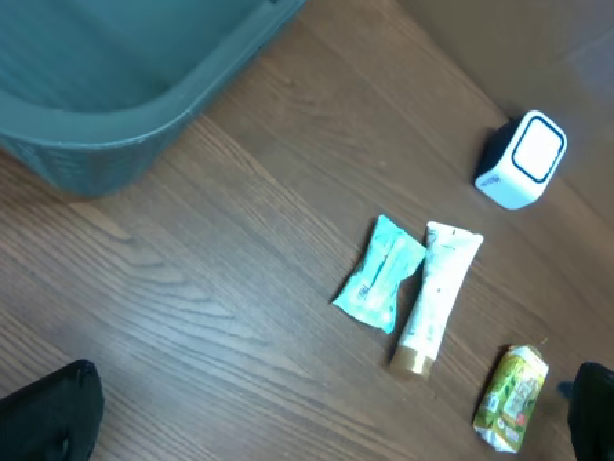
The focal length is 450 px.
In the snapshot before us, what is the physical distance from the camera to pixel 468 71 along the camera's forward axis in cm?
71.0

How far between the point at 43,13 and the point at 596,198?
846 millimetres

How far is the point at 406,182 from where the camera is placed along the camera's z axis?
2.017 ft

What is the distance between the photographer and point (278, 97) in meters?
0.56

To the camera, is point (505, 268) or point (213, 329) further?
point (505, 268)

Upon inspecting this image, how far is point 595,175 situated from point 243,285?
0.62 meters

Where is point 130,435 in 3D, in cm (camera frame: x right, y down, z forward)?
(-16.6, 19.3, 43.0)

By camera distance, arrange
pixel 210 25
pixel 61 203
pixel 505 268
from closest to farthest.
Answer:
1. pixel 61 203
2. pixel 210 25
3. pixel 505 268

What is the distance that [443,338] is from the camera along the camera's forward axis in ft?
1.93

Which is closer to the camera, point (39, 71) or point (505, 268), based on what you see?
point (39, 71)

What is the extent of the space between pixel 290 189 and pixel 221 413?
258mm

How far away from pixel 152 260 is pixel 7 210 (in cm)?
13.5

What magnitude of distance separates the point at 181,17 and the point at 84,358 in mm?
389

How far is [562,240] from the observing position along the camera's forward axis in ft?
2.37

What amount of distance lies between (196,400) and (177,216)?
0.19m

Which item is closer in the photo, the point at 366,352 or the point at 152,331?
the point at 152,331

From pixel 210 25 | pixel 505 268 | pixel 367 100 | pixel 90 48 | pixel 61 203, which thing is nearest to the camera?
pixel 61 203

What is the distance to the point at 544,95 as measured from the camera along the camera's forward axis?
2.201 feet

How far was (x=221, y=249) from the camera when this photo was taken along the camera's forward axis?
0.50 metres

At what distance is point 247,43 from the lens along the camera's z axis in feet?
1.10

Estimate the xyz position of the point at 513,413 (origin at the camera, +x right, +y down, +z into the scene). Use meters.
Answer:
(0.269, 0.237, 0.565)

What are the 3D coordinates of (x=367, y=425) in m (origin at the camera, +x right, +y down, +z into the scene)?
(0.072, 0.229, 0.521)

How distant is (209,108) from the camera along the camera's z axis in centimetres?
52.2
